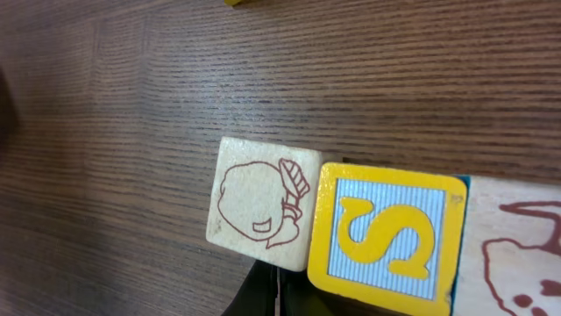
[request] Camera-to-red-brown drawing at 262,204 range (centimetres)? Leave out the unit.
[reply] 7.3
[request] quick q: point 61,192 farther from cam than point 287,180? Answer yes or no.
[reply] Yes.
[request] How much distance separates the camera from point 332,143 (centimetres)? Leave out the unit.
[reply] 9.8
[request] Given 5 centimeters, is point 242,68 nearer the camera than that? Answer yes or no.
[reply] No.
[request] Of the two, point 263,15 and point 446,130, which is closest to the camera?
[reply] point 446,130
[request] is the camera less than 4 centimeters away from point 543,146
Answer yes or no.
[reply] No.
